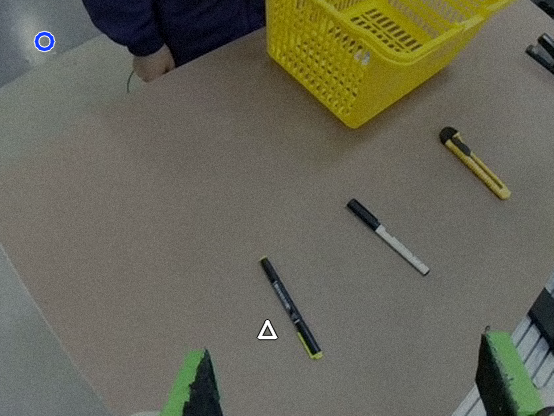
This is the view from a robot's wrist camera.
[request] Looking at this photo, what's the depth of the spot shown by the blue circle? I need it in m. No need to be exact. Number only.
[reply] 1.81
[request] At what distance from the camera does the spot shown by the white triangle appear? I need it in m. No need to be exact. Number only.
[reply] 0.53
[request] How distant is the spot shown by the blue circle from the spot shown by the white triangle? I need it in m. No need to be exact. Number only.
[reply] 1.83
